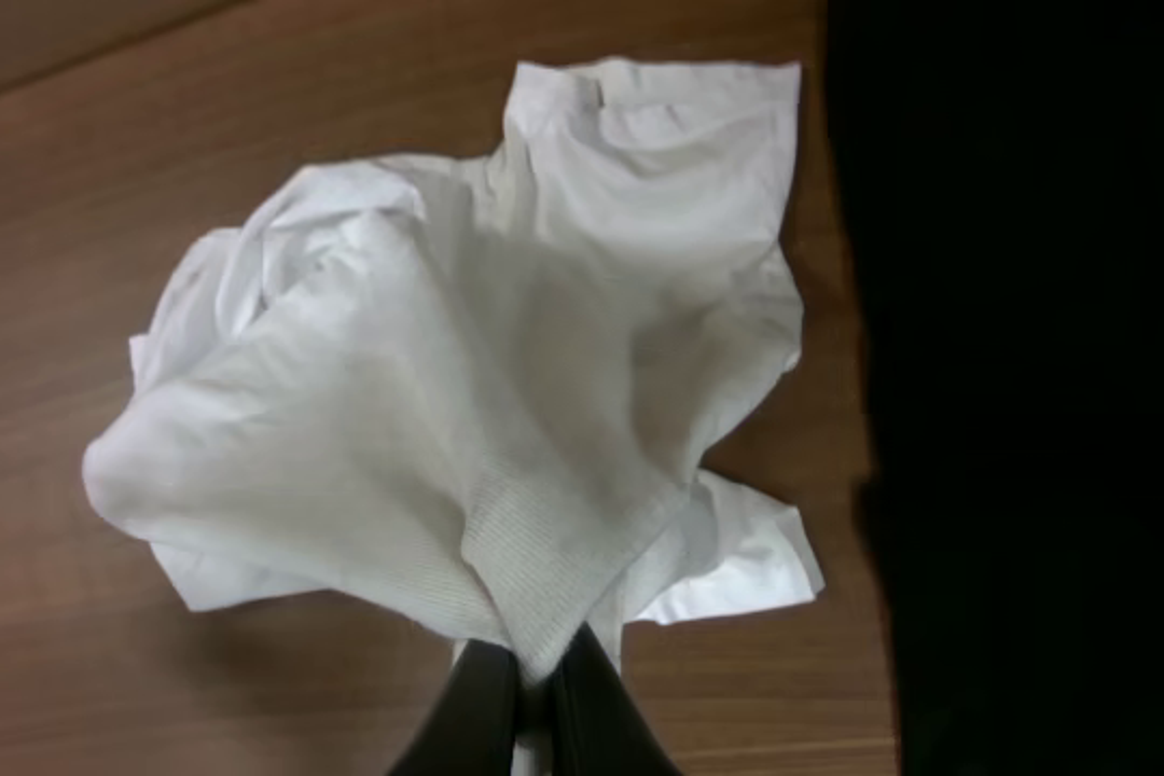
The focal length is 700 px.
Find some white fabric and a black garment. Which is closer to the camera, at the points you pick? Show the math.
White fabric: pixel (333, 462), depth ≈ 42.6 cm
Black garment: pixel (1037, 126), depth ≈ 35.0 cm
Compare the depths: 35.0 < 42.6
Answer: black garment
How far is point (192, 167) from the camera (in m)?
0.468
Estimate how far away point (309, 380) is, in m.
0.425
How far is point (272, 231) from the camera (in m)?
0.438
